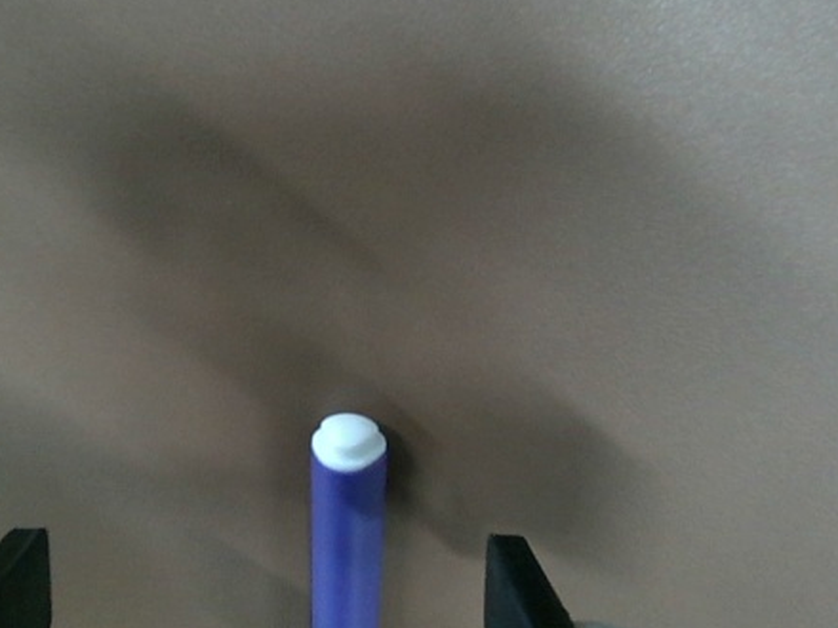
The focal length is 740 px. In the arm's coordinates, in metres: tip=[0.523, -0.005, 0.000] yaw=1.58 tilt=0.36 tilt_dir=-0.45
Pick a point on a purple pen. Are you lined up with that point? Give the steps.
Purple pen: at (345, 444)
Spot straight below the gripper: (275, 530)
Error right in the picture ≈ 0.017 m
Error up in the picture ≈ 0.031 m
Picture right, in the arm's axes = (cos(yaw), sin(yaw)) = (cos(1.58), sin(1.58)) = (-0.009, 1.000)
Picture up, in the arm's axes = (-sin(yaw), cos(yaw)) = (-1.000, -0.009)
Move = error right × picture right + error up × picture up = 0.017 × (-0.009, 1.000) + 0.031 × (-1.000, -0.009) = (-0.031, 0.017) m
Goal = tip + move = (0.523, -0.005) + (-0.031, 0.017) = (0.492, 0.012) m
Length of the move = √((-0.031)² + 0.017²) = 0.035 m
Lined up (within 0.02 m)? 0.035 ≥ 0.02, so no
